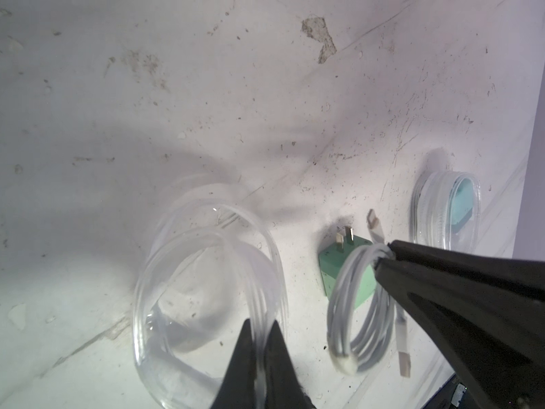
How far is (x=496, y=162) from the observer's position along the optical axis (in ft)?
1.300

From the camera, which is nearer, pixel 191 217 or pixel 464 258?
pixel 464 258

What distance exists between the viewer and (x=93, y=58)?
10.0cm

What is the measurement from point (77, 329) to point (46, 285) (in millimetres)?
26

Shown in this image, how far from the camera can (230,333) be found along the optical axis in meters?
0.157

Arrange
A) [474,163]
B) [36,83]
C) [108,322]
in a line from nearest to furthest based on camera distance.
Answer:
[36,83], [108,322], [474,163]

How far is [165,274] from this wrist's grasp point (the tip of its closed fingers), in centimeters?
6.6

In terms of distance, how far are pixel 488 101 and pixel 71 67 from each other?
0.478m

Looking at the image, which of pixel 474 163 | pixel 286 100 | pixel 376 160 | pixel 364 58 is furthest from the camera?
pixel 474 163

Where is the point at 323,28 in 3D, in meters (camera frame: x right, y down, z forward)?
(0.036, -0.119, 0.166)

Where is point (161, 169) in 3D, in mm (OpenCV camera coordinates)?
(-60, -18, 121)

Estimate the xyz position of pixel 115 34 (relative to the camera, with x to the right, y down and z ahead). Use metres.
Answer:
(-0.073, -0.074, 0.103)

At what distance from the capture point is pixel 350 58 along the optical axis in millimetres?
185

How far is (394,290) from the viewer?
116 mm

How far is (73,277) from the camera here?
0.106m

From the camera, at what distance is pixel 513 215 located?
1.594 feet

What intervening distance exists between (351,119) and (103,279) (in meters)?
0.200

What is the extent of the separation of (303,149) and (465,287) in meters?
0.117

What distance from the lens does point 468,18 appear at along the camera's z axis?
27.8 centimetres

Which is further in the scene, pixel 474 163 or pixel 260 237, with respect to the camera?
pixel 474 163

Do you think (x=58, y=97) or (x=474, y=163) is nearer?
(x=58, y=97)

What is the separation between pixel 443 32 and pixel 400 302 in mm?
284

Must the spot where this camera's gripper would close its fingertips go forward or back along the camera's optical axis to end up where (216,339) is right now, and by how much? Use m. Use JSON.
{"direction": "forward", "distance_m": 0.055}

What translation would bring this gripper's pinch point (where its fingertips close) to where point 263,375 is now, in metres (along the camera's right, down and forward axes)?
(0.001, -0.002, -0.027)

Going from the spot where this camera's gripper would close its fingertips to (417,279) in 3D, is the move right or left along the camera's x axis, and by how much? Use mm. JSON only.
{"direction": "right", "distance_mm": 67}

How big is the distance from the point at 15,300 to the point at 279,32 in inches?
7.57

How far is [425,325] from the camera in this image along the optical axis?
0.369 feet
